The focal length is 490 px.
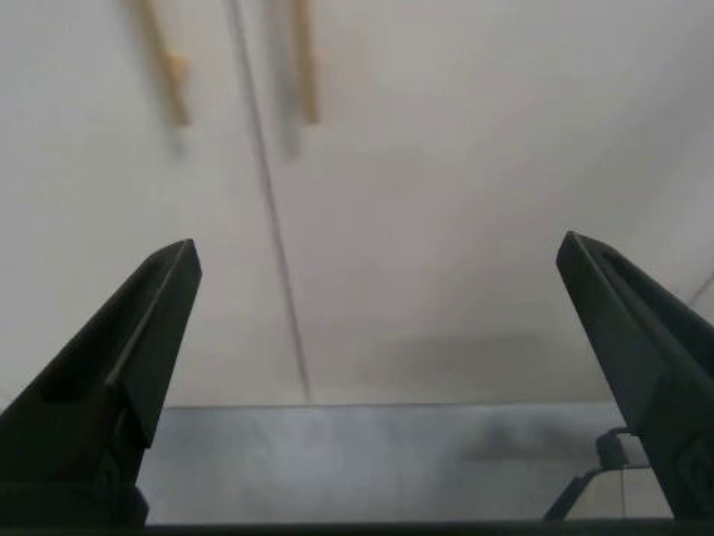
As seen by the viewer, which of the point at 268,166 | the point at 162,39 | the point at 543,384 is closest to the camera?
the point at 162,39

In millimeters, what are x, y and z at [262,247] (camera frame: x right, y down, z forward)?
(-86, -18, 443)

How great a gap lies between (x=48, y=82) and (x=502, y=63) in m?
0.29

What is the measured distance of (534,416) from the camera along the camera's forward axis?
80.4cm

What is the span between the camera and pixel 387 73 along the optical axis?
1.029 feet

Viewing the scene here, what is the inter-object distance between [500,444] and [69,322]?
2.116 ft

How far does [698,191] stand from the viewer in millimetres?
400

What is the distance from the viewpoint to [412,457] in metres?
0.77

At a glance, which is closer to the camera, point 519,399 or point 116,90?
point 116,90

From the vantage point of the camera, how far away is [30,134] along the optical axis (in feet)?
1.12

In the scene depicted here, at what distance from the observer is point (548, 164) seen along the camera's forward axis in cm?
37.5

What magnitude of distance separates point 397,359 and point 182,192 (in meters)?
0.34

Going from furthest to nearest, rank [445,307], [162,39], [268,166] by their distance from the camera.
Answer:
[445,307] > [268,166] > [162,39]

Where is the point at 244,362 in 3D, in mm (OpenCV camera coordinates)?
(-141, 120, 604)

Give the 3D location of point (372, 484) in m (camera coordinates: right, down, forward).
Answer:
(0.025, 0.336, 0.740)

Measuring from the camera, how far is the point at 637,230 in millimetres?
434

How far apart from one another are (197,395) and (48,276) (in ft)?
0.92

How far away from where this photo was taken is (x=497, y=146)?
0.36 metres

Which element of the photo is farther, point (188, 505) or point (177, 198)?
point (188, 505)

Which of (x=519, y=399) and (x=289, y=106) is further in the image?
(x=519, y=399)

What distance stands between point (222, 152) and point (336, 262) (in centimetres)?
15.4

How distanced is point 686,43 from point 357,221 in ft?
0.84

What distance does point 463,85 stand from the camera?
32.1cm
